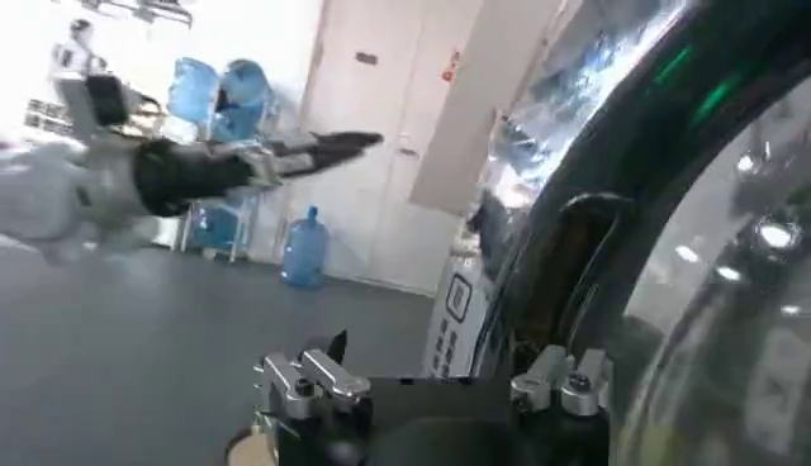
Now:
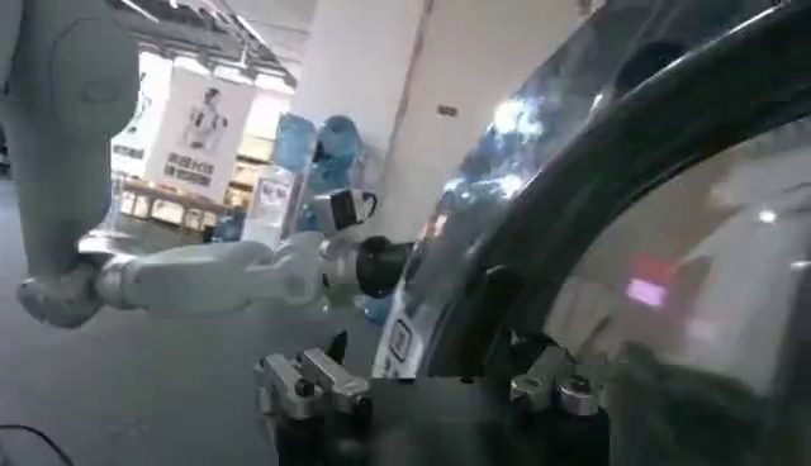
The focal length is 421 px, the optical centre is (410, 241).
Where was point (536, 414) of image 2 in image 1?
on the gripper
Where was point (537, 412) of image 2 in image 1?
on the gripper
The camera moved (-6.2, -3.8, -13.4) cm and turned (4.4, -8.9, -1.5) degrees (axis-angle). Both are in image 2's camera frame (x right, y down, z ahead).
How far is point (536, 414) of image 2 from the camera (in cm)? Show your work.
Same point in image 1: it moves with the camera, so can't triangulate
Depth by eye: about 13.3 cm
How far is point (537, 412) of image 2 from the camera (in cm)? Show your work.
Same point in image 1: it moves with the camera, so can't triangulate
Depth by eye: about 13.4 cm
